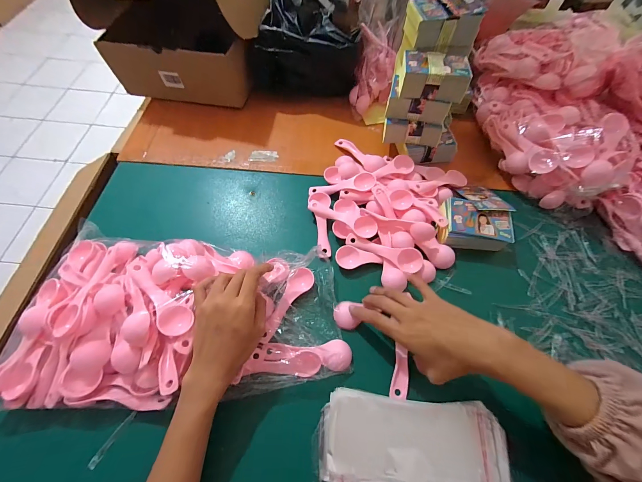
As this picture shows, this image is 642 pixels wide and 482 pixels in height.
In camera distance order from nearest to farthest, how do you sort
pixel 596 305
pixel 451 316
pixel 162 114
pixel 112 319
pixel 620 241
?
pixel 451 316, pixel 112 319, pixel 596 305, pixel 620 241, pixel 162 114

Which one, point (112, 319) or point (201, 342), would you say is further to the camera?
point (112, 319)

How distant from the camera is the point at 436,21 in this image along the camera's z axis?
0.383m

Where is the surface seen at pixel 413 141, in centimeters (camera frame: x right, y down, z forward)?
(16.0, -17.3, 47.2)

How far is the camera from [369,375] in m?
0.339

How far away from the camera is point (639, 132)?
1.439 feet

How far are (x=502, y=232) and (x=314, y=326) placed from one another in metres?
0.307

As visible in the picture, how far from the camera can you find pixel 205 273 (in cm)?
33.8

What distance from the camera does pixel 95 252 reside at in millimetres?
370

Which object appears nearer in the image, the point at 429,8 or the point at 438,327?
the point at 438,327

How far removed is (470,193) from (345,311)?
0.293m

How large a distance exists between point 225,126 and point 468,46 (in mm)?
437

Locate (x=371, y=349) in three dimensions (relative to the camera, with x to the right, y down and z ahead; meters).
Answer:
(0.066, 0.141, 0.353)

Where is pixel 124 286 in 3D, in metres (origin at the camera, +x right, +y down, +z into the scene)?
(-0.239, 0.056, 0.333)

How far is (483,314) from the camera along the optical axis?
14.63 inches

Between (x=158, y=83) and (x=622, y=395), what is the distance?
778mm

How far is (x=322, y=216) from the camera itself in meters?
0.434

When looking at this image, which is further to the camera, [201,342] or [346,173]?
[346,173]

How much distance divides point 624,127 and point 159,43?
763mm

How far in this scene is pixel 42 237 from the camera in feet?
2.067

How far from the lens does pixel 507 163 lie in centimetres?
47.3

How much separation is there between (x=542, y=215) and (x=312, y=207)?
39.2 centimetres

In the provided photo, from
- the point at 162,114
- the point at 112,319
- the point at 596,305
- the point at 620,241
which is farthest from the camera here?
the point at 162,114
